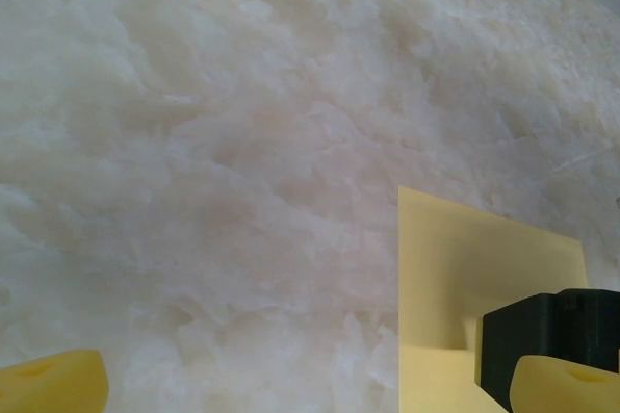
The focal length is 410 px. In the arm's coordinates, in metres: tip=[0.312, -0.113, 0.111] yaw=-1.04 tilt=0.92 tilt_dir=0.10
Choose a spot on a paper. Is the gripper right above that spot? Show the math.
Paper: pixel (448, 283)
Spot straight below the gripper: (198, 371)
Gap right in the picture ≈ 0.151 m
Gap up in the picture ≈ 0.054 m
Picture right, in the arm's axes = (cos(yaw), sin(yaw)) = (cos(-1.04), sin(-1.04)) = (0.506, -0.862)
Picture up, in the arm's axes = (-sin(yaw), cos(yaw)) = (0.862, 0.506)
Move = gap right × picture right + gap up × picture up = 0.151 × (0.506, -0.862) + 0.054 × (0.862, 0.506) = (0.123, -0.103) m
Target = tip + move = (0.312, -0.113) + (0.123, -0.103) = (0.435, -0.216) m
Distance to move = √(0.123² + (-0.103)²) = 0.160 m
Lined up (within 0.02 m)? 0.160 ≥ 0.02, so no
